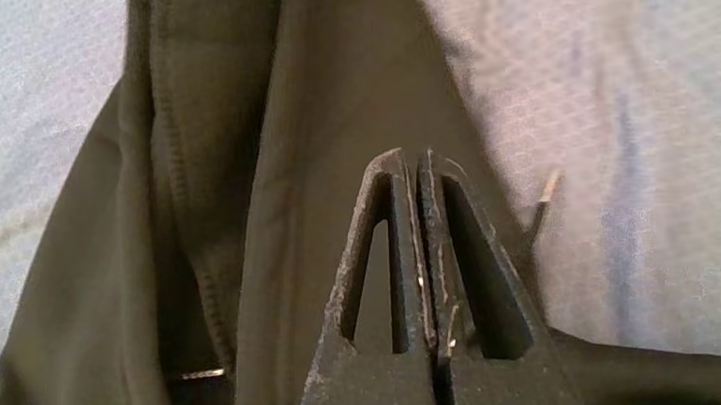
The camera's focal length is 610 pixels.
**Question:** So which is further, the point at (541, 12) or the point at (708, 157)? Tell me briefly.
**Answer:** The point at (541, 12).

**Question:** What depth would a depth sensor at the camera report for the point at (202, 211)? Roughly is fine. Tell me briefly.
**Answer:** Roughly 258 millimetres from the viewpoint.

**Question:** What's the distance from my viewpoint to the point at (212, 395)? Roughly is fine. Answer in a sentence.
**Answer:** I'd estimate 247 millimetres.

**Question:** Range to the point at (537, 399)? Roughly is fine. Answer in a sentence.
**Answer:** The depth is 73 millimetres.

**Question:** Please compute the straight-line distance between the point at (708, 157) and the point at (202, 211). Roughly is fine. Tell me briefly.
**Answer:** About 210 millimetres, straight-line.

